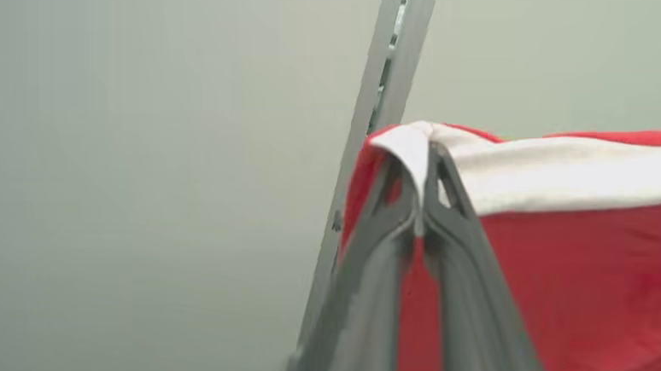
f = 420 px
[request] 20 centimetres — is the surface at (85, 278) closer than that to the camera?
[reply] No.
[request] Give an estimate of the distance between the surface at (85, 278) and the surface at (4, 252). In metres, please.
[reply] 0.081
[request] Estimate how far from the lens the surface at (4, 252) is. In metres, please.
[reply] 0.487
